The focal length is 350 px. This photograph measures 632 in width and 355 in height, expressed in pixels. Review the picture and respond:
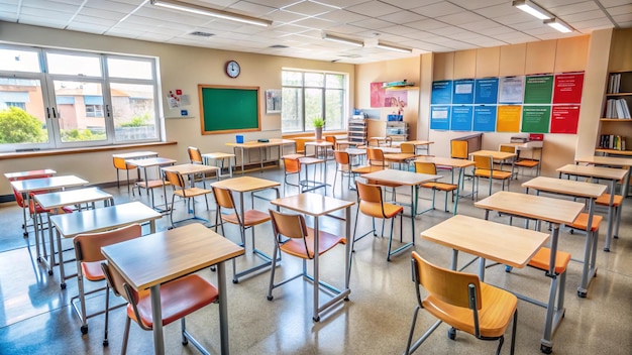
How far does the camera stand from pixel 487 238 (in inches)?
77.1

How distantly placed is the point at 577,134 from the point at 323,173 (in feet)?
16.3

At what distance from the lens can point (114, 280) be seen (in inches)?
68.8

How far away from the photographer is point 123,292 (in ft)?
5.62

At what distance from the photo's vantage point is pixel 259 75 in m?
8.55

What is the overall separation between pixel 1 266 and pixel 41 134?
355 cm

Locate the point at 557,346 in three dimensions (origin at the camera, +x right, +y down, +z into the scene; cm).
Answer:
(146, 102, 214)

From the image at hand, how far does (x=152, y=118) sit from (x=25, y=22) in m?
2.46

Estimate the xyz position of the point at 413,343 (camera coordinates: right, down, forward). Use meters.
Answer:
(0.60, 1.02, 2.17)

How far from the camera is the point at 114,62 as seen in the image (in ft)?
21.7

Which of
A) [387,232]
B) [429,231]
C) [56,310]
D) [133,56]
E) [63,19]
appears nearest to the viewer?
[429,231]

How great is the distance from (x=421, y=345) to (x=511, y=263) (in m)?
0.84

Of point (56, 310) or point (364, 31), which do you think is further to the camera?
point (364, 31)

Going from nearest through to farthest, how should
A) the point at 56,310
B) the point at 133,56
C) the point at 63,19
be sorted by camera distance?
the point at 56,310, the point at 63,19, the point at 133,56

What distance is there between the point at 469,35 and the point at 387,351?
6256 millimetres

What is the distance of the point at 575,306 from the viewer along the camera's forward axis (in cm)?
259

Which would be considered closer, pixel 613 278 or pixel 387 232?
pixel 613 278

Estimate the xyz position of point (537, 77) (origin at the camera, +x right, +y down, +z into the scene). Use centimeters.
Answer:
(454, -206, 725)

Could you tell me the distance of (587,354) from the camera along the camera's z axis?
6.81ft

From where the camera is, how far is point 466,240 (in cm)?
193

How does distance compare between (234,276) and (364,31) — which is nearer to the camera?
(234,276)

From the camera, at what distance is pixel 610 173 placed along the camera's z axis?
354 cm

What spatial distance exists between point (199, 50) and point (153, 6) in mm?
2900
